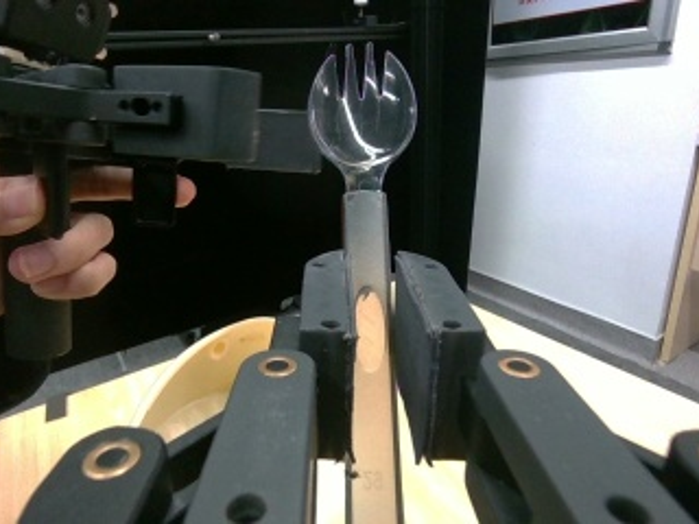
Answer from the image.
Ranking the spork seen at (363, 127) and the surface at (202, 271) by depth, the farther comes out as the surface at (202, 271).
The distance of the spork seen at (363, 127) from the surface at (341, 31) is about 1.43 m.
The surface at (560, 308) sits 1.77 m from the camera.
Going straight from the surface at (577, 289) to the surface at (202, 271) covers 1.28 m.
